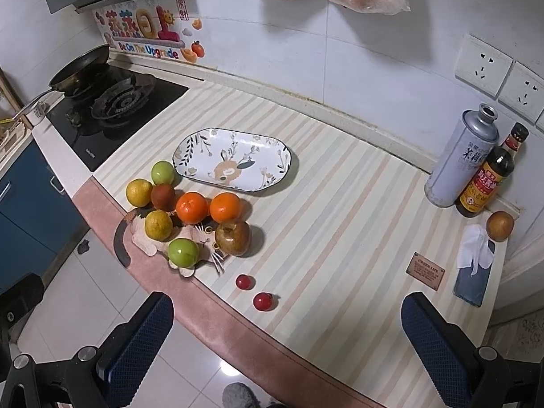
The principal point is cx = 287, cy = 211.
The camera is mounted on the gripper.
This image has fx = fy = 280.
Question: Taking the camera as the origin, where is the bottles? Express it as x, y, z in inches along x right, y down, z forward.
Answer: (14.7, -2.6, 16.5)

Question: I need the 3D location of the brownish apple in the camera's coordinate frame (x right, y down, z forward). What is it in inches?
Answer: (-3.6, 1.4, 17.8)

